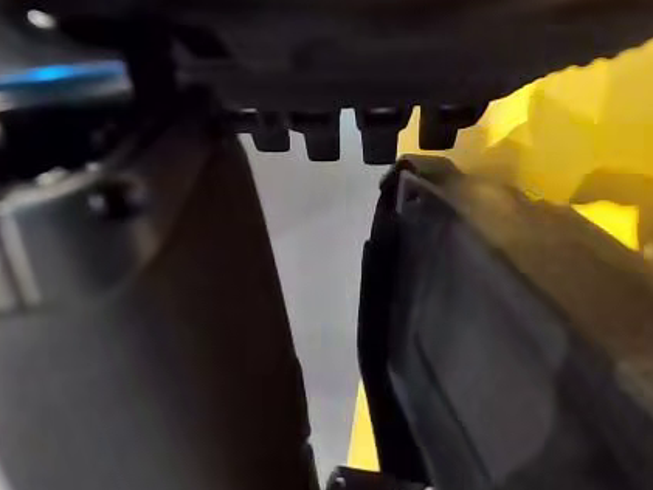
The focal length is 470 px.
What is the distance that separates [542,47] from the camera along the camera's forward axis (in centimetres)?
6.1

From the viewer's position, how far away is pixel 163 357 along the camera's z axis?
0.182 ft

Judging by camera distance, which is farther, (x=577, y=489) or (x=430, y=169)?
(x=430, y=169)

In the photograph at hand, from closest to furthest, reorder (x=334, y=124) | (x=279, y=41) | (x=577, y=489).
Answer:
1. (x=279, y=41)
2. (x=577, y=489)
3. (x=334, y=124)

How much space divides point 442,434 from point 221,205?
0.09m

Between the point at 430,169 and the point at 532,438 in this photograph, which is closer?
the point at 532,438

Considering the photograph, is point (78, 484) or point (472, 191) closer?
point (78, 484)

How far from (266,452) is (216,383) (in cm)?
1.9

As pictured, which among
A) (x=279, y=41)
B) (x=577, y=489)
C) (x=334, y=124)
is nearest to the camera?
(x=279, y=41)

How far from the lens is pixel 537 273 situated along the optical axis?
0.297 feet

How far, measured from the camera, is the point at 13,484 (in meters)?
0.06

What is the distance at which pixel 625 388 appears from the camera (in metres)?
0.07

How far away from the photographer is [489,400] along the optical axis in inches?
4.04

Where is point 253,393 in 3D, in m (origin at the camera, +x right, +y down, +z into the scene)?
(-0.011, 0.022, 0.072)

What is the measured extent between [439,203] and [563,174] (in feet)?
0.11

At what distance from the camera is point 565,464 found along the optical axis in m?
0.09

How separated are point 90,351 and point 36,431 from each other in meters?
0.02

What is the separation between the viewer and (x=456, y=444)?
0.372 feet

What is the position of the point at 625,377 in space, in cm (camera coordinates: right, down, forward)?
(4.3, 1.9, 7.2)

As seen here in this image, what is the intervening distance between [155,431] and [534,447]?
0.07 m

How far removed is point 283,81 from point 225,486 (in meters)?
0.06

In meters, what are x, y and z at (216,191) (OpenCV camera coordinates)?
(-0.015, -0.007, 0.063)

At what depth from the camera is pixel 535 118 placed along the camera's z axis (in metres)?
0.13
